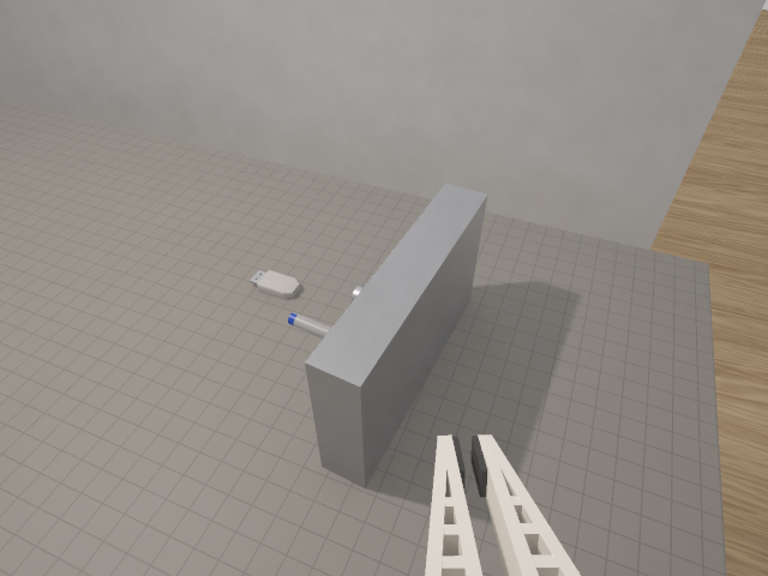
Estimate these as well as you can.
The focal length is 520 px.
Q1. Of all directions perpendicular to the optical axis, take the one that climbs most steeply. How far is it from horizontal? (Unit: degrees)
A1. Approximately 46°

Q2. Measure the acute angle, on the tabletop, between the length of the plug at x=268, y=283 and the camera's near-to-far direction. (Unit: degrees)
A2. Approximately 67°

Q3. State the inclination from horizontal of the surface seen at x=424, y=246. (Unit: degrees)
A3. Approximately 0°

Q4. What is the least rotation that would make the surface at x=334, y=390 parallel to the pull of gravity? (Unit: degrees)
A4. Approximately 0°

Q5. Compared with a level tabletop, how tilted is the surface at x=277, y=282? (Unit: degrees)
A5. Approximately 1°

